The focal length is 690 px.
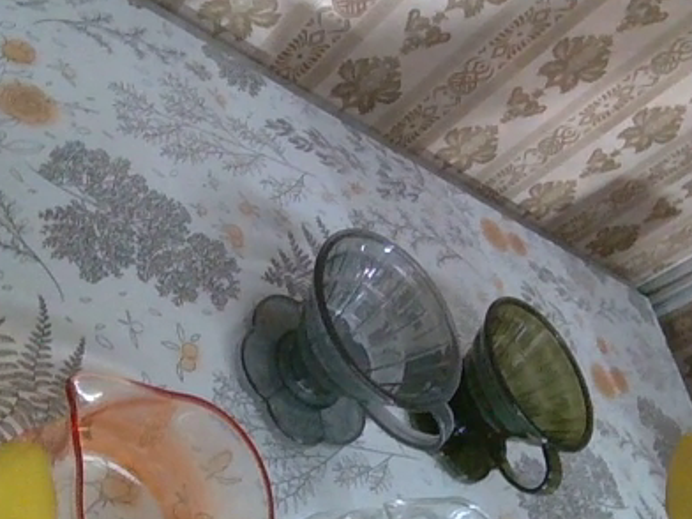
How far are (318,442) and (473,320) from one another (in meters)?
0.24

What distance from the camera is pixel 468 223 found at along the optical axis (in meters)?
0.67

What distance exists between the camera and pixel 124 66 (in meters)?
0.45

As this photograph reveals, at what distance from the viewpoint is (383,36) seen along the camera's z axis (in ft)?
1.92

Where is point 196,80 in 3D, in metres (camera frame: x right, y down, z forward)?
(-0.109, -0.131, 0.493)

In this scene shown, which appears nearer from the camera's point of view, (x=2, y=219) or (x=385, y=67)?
(x=2, y=219)

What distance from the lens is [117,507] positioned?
11.98 inches

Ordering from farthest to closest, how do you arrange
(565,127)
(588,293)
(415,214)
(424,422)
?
(588,293) → (565,127) → (415,214) → (424,422)

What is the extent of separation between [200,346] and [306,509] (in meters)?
0.10

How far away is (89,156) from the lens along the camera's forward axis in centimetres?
39.0

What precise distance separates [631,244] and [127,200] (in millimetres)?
690

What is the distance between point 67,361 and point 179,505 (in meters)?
0.08

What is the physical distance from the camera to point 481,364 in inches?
16.84

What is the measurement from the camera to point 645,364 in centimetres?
78.9

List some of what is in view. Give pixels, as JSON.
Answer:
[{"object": "dark green glass dripper", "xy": [526, 385]}, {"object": "smoky grey glass dripper", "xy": [368, 332]}, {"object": "orange-rimmed transparent dripper", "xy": [165, 518]}]

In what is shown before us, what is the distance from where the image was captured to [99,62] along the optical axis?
43.3cm

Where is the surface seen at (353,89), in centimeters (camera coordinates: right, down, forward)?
(0.7, -15.8, 62.9)

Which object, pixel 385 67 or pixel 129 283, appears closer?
pixel 129 283
